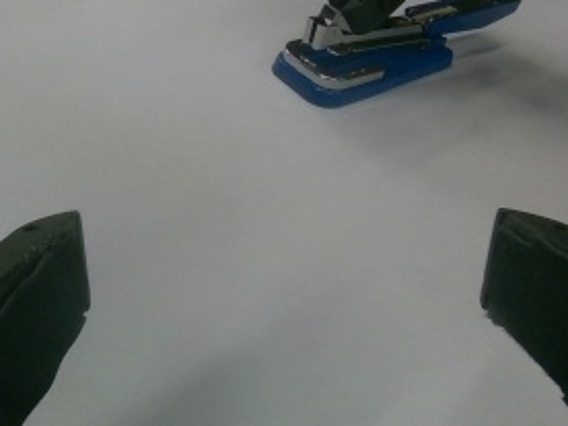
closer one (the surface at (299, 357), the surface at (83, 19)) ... the surface at (299, 357)
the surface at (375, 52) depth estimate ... 11.2 in
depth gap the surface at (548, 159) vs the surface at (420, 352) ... 4.2 in
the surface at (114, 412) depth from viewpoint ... 5.0 in
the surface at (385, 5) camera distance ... 10.1 in
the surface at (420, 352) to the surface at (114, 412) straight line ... 4.1 in
